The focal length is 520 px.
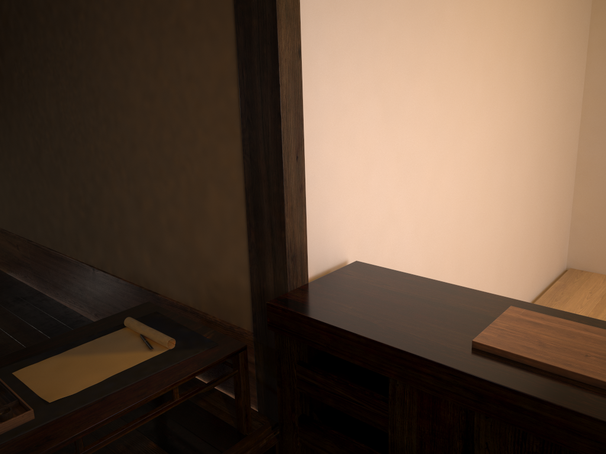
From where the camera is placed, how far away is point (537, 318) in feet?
4.74

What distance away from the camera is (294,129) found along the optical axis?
1.65 meters

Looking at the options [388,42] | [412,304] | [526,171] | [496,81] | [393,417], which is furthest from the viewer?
[526,171]

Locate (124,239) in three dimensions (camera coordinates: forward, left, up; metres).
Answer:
(2.42, 0.82, -0.13)

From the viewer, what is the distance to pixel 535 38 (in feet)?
10.6

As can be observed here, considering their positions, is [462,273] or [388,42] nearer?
[388,42]

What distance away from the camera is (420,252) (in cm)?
248

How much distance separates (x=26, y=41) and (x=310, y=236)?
1.92 m

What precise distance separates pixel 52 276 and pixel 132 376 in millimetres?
1712

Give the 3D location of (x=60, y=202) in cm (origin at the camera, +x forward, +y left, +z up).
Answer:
(280, 130, 5)

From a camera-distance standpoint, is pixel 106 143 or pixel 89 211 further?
pixel 89 211

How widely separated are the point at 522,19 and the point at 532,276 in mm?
1849

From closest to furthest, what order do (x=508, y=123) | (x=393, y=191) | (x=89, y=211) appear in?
1. (x=393, y=191)
2. (x=89, y=211)
3. (x=508, y=123)

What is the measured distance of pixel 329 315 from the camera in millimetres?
1550

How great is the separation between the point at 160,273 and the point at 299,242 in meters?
0.82

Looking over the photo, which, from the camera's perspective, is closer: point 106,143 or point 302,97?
point 302,97

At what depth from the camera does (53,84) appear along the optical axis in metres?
2.57

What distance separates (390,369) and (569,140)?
134 inches

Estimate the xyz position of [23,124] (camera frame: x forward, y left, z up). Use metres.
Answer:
(2.91, 1.55, 0.48)

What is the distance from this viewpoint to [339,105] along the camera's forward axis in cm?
186

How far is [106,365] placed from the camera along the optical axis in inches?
66.4

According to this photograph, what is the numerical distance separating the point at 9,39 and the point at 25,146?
1.88ft

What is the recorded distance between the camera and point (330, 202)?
1898 millimetres
